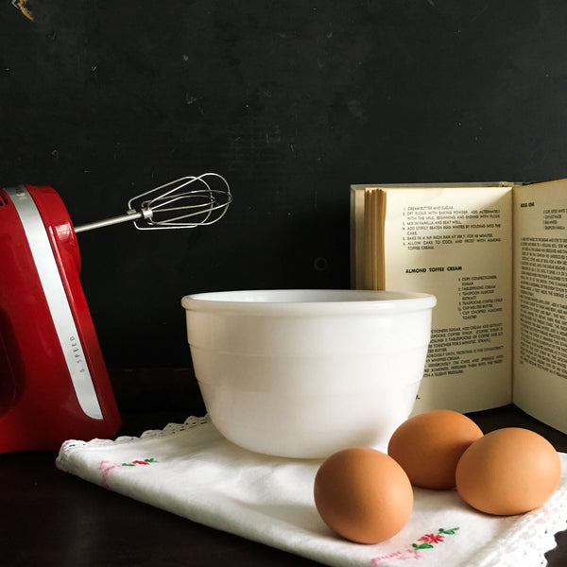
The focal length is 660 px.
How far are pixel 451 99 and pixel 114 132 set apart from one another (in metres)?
0.45

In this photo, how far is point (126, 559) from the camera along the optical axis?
18.2 inches

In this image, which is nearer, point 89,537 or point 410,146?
point 89,537

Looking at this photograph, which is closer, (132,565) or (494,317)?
(132,565)

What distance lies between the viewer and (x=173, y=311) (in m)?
0.89

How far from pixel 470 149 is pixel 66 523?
67 centimetres

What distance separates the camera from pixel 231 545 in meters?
0.49

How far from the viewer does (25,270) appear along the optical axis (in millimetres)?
675

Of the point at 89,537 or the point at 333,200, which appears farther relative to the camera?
the point at 333,200

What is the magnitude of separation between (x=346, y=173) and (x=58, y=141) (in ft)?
1.25

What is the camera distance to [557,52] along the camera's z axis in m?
0.88

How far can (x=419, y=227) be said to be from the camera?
763 millimetres

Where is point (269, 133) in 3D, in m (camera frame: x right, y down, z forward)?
(-0.02, -0.20, 0.88)

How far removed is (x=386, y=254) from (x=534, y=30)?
39 centimetres

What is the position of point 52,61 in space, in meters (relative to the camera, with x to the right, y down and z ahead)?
(-0.30, -0.29, 0.86)

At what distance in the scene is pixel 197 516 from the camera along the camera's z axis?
0.52m

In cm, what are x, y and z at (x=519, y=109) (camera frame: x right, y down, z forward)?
(32, -23, 89)

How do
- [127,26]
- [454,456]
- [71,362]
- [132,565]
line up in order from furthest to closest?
[127,26], [71,362], [454,456], [132,565]

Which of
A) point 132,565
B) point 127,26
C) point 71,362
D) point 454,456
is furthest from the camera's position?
point 127,26

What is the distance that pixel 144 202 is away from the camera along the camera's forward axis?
2.71ft

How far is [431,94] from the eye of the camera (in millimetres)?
882

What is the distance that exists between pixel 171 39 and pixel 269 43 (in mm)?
128

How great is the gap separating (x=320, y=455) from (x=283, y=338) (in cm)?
12
